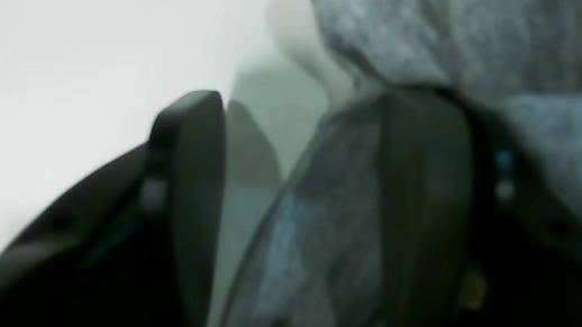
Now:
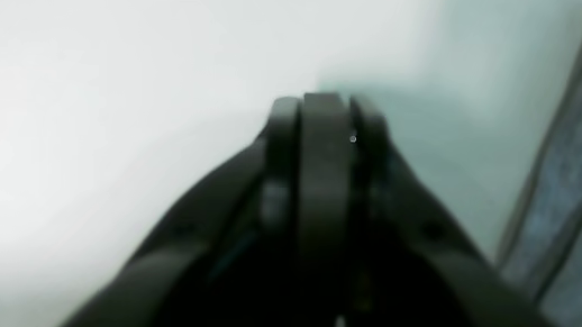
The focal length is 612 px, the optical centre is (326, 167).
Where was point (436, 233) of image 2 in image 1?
on the gripper
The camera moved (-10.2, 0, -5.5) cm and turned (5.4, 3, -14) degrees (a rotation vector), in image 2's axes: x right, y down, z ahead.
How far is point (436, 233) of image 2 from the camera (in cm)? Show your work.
In image 1: it moves with the camera, so can't triangulate
Depth by eye ≈ 9.1 cm
